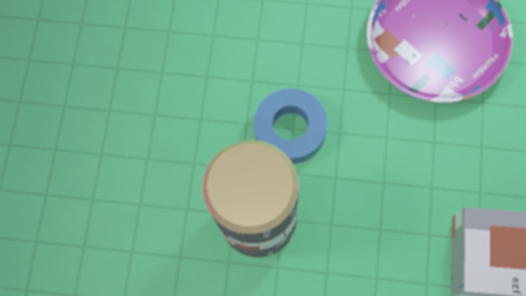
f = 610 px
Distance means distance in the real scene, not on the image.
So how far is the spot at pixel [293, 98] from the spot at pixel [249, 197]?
about 15.7 centimeters

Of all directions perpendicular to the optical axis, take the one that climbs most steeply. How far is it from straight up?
about 71°

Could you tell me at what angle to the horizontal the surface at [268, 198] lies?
about 0°

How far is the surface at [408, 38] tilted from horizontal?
about 0°

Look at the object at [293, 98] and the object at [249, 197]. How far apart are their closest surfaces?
about 2.3 centimeters

